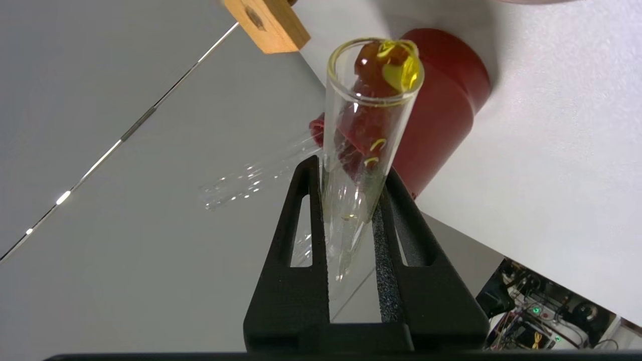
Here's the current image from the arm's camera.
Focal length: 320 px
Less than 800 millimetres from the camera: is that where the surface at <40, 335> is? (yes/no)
Yes
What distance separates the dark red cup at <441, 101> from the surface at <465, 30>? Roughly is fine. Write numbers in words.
Forty-two millimetres
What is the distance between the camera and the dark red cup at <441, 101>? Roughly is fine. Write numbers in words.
One hundred eighty millimetres
